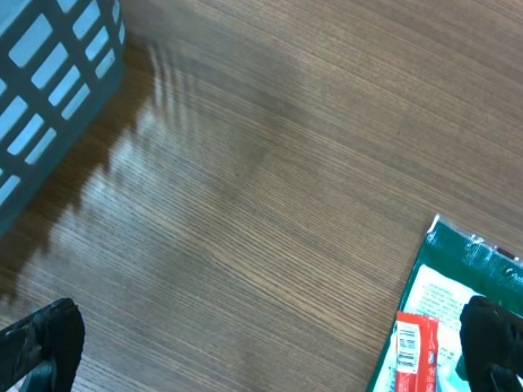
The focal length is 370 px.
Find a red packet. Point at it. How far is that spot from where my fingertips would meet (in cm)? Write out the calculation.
Where the fingertips would meet: pixel (271, 319), depth ≈ 9.5 cm
Red packet: pixel (417, 346), depth ≈ 27.3 cm
Ahead = object depth - fingertip depth = 27.3 - 9.5 = 17.8 cm
Right of the fingertips ≈ 10.8 cm
Down from the fingertips ≈ 8.4 cm
Straight-line distance = √(ahead² + right² + down²) = √(17.8² + 10.8² + 8.4²) = 22.5 cm
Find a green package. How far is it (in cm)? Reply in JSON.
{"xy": [465, 268], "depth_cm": 29.3}
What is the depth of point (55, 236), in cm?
27.1
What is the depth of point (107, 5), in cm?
22.8
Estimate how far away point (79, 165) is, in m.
0.29
